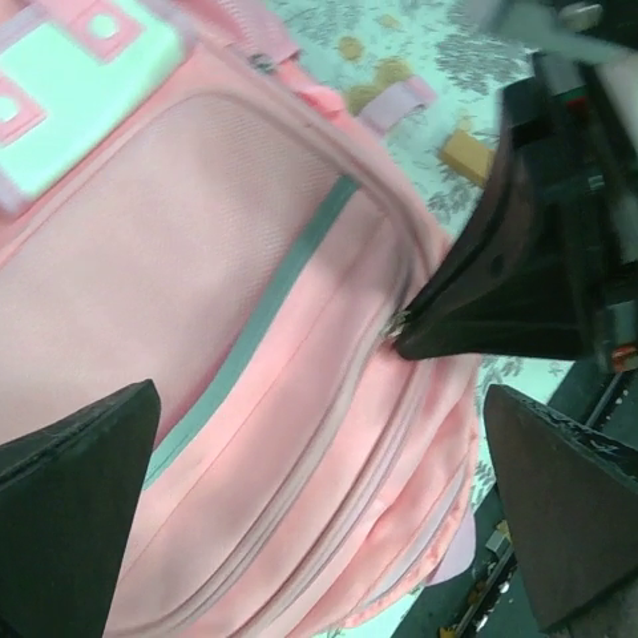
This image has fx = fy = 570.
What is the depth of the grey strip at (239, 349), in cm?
23.9
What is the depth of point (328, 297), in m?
0.241
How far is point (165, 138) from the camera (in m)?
0.249
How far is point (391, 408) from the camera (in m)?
0.251
